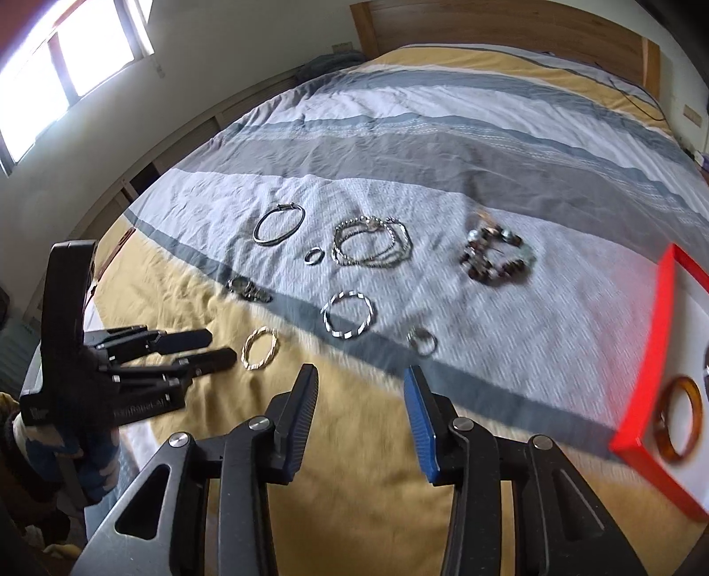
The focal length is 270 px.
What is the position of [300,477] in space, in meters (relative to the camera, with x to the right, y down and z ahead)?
(-0.039, 0.113, 0.147)

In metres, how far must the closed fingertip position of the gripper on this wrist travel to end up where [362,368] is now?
0.058

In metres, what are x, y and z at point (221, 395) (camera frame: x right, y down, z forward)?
(-0.114, 0.077, 0.194)

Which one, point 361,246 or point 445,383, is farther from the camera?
point 361,246

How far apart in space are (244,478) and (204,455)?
0.072 feet

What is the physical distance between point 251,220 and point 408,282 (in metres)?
0.234

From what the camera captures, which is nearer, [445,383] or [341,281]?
[445,383]

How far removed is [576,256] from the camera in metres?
0.194

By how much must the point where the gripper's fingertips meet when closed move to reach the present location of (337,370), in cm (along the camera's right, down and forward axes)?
(-1.8, 1.1, 6.0)

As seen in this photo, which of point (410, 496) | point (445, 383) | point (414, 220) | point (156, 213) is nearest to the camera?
point (410, 496)

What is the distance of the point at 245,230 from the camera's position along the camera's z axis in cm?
32.3

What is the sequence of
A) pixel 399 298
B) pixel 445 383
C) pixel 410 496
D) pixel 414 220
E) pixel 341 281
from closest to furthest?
pixel 410 496 → pixel 445 383 → pixel 399 298 → pixel 341 281 → pixel 414 220

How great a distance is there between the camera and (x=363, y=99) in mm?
601

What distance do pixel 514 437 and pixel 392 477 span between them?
0.080m

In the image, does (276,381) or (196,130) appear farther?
(196,130)

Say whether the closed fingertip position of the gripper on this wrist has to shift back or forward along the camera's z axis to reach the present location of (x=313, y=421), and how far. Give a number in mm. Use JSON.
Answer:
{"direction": "forward", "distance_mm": 40}

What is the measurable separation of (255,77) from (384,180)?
1660 millimetres

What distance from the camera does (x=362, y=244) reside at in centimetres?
25.5

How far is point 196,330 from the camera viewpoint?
20.9cm

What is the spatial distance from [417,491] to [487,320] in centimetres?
12.9

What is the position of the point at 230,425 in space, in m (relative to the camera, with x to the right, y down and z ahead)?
(-0.100, 0.094, 0.178)

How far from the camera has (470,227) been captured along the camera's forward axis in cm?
24.1

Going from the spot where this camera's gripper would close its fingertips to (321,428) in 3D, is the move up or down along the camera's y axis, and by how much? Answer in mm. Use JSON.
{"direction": "down", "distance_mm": 46}

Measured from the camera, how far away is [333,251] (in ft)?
0.848

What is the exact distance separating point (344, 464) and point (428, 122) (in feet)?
1.660

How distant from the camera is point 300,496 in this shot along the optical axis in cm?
13.9

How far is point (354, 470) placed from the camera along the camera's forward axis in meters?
0.146
